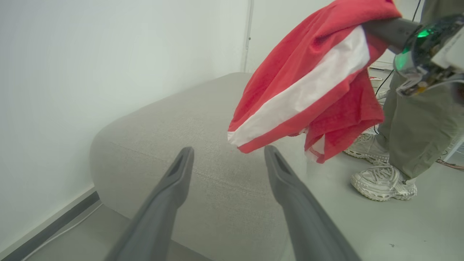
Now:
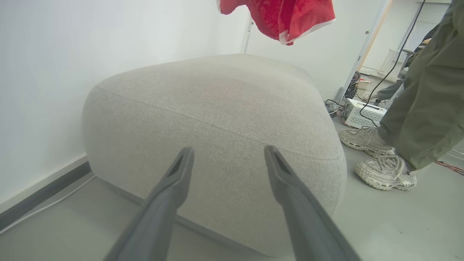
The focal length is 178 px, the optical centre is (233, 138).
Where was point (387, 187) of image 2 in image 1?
[383, 197]
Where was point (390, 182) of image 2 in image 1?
[387, 192]
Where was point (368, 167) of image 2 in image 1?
[362, 178]
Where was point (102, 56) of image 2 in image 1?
[102, 102]
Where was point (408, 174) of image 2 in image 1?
[404, 183]
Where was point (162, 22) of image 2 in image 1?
[154, 61]
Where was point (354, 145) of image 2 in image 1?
[355, 153]
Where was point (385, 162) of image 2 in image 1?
[379, 173]
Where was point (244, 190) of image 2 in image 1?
[209, 222]
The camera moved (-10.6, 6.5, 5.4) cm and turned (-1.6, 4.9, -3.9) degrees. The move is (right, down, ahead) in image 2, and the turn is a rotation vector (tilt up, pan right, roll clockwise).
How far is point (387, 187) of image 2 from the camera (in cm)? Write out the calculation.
In image 1: (383, 197)
Lens distortion: too large to triangulate
Depth by eye ≈ 75.3 cm
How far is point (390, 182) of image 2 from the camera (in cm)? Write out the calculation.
In image 1: (387, 192)
Lens distortion: too large to triangulate
Depth by eye ≈ 75.0 cm
